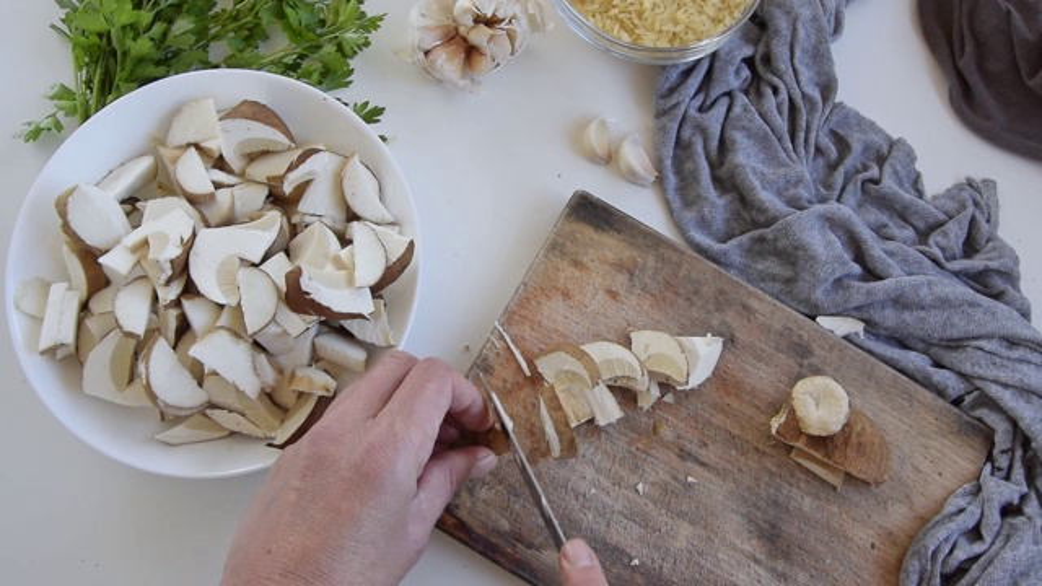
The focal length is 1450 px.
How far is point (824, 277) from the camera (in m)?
0.93
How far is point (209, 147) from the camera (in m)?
0.86
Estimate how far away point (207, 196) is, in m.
0.84
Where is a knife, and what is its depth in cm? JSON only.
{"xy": [526, 469], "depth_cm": 82.7}
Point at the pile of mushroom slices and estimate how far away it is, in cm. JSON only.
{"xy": [222, 275], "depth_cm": 82.3}
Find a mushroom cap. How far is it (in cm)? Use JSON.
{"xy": [840, 445], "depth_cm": 88.7}
